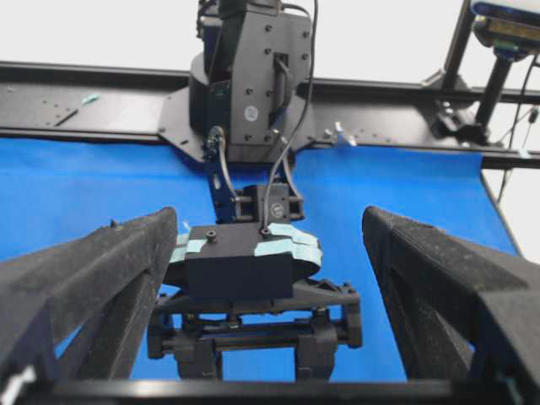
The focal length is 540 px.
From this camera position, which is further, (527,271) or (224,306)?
(224,306)

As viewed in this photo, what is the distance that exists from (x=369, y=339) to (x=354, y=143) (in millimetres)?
266

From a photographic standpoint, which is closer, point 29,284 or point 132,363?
point 29,284

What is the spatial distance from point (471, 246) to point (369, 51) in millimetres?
865

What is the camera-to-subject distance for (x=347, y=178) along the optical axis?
637mm

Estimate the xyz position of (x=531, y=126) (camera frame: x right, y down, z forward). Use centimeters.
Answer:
(37.5, -10.0, 73.8)

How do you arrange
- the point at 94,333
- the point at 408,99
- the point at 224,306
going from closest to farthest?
the point at 94,333 → the point at 224,306 → the point at 408,99

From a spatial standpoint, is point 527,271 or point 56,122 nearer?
point 527,271

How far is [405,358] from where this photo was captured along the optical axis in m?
0.126

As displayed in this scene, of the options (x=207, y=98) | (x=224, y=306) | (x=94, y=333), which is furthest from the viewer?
(x=207, y=98)

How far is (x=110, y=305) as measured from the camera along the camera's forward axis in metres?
0.140

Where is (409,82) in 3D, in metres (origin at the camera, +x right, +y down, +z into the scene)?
(0.220, -0.173, 0.793)

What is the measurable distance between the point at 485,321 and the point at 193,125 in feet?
1.920

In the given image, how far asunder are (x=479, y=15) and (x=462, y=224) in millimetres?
239

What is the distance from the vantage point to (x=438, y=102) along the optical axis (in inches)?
30.56

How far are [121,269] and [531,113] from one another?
0.765m

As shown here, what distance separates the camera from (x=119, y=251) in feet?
0.405

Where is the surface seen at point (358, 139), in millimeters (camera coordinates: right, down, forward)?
(126, -77, 696)

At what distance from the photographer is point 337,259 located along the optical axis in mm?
544

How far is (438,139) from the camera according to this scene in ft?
2.332

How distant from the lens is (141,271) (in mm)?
140

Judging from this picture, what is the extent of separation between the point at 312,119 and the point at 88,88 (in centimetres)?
31.8

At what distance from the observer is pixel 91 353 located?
0.425 feet
